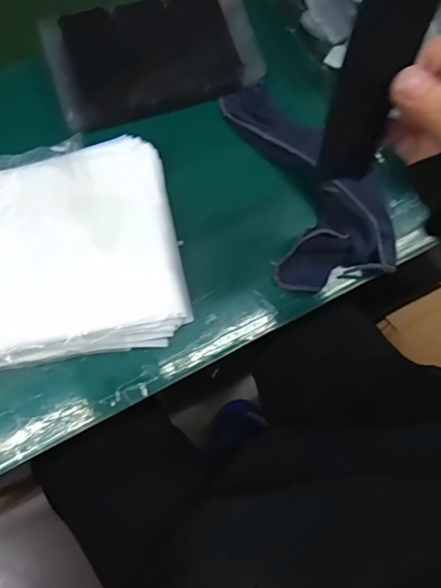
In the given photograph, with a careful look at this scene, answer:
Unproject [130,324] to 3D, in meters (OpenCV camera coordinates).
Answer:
(-0.073, 0.025, 0.357)

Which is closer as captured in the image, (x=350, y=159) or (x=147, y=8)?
(x=350, y=159)

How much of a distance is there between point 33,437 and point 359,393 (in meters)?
0.357

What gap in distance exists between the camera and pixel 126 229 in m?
0.367

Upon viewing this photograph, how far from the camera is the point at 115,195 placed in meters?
0.370

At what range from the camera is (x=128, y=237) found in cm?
36.7

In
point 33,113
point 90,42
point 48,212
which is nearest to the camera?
point 48,212

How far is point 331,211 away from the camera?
0.427m

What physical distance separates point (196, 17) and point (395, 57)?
268 mm

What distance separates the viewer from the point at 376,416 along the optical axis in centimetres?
52.8

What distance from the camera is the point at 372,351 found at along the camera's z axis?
53.3 centimetres

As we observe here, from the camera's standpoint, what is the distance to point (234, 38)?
1.446ft

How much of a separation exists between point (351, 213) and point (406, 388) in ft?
0.731

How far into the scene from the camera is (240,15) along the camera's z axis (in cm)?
44.3

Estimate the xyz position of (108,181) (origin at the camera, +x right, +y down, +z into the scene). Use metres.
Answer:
(-0.093, -0.093, 0.371)

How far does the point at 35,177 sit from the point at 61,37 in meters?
0.152

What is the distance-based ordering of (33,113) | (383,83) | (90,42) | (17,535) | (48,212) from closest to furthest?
(383,83)
(48,212)
(90,42)
(33,113)
(17,535)

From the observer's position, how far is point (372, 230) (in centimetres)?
41.3

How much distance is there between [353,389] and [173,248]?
280mm

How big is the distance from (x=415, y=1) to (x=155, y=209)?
0.729 feet

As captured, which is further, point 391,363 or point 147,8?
point 391,363

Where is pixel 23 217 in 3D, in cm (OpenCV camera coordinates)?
(-15.8, -6.1, 34.8)

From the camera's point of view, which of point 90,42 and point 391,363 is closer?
point 90,42
